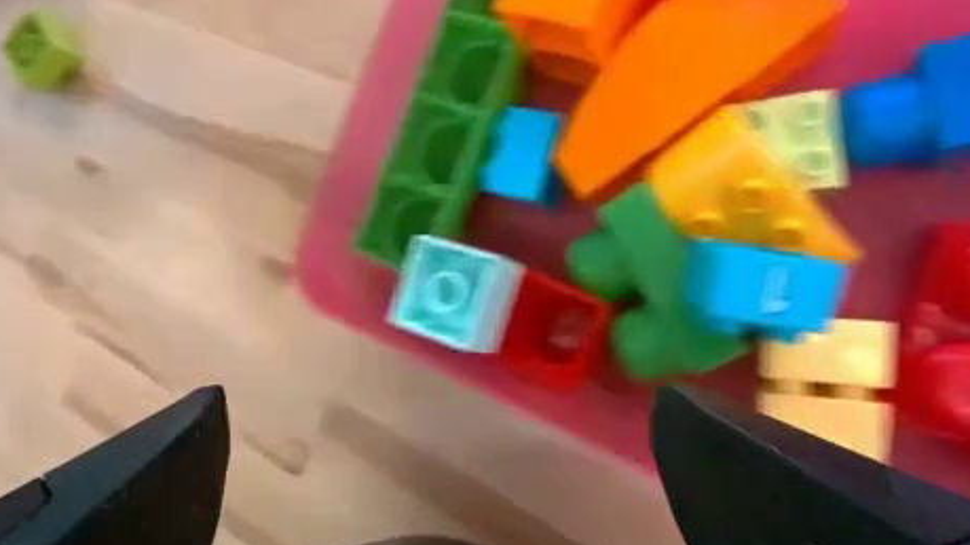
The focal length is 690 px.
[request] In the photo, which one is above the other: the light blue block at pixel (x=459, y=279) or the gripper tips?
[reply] the light blue block at pixel (x=459, y=279)
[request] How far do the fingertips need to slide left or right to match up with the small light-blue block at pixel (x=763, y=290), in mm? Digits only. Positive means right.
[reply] +89
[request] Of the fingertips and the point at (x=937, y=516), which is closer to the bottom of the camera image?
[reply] the point at (x=937, y=516)
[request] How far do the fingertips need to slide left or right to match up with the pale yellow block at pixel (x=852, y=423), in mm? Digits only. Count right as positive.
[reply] +124
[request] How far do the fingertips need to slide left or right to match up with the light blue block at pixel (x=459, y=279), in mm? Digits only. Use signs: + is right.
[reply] +12
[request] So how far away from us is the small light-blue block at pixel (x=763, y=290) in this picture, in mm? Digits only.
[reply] 181
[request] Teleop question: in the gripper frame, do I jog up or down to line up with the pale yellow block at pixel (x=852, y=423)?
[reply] down
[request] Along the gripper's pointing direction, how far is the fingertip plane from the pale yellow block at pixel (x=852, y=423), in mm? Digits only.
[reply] 79
